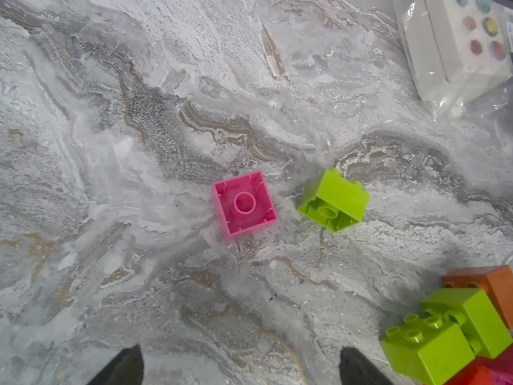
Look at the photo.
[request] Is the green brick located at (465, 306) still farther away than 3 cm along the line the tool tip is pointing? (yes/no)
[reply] yes
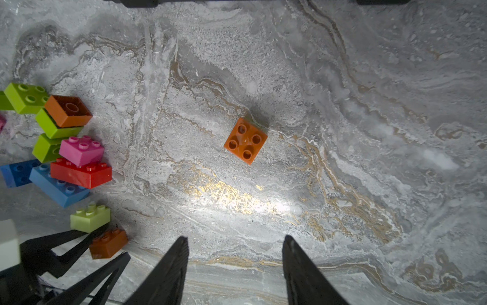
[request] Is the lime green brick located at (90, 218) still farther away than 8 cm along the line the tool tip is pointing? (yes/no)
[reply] yes
